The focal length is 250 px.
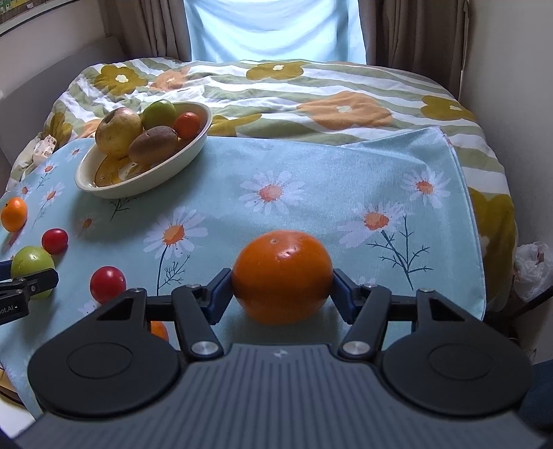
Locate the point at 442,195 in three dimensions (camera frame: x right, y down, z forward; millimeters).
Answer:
(155, -16, 209)

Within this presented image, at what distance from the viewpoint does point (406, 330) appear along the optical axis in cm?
12.9

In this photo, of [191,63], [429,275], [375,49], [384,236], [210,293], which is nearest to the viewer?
[210,293]

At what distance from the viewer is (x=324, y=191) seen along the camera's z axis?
0.235 m

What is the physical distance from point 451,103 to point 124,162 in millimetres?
1000

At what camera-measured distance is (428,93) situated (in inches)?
31.94

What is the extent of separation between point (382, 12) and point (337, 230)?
136.7cm

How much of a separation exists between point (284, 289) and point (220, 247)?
0.103 metres

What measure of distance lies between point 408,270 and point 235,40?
5.522 ft

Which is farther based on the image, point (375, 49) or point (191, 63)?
point (191, 63)

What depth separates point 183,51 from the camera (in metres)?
1.419

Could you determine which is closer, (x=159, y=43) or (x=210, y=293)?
(x=210, y=293)

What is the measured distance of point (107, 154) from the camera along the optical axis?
29.0 centimetres

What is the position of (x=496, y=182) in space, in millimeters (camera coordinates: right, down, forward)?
(472, -64, 409)

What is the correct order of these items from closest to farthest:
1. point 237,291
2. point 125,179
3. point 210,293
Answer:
point 210,293
point 237,291
point 125,179

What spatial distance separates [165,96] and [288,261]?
3.781 feet

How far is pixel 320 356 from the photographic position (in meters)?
0.054

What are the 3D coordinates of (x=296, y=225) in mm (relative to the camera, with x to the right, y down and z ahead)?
(14, 11, 212)

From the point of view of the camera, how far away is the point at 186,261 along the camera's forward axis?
19.6cm

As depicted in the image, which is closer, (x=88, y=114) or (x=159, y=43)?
(x=88, y=114)

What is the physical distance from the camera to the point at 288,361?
53mm

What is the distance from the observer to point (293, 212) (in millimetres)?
221

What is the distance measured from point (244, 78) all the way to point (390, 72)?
2.126 feet
